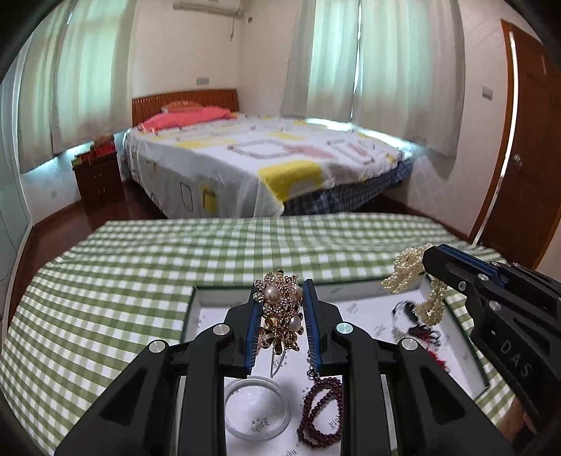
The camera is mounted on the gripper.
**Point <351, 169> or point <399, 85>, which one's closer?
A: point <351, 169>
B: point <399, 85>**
A: point <351, 169>

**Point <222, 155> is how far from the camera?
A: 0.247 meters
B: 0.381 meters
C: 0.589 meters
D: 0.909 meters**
C: 0.589 meters

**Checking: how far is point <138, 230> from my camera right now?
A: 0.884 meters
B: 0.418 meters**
B: 0.418 meters

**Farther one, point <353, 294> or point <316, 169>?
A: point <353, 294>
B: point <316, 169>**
B: point <316, 169>

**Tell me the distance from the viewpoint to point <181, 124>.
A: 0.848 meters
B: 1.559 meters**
B: 1.559 meters

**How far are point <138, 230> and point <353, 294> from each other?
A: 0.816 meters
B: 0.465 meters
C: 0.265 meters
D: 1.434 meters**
B: 0.465 meters

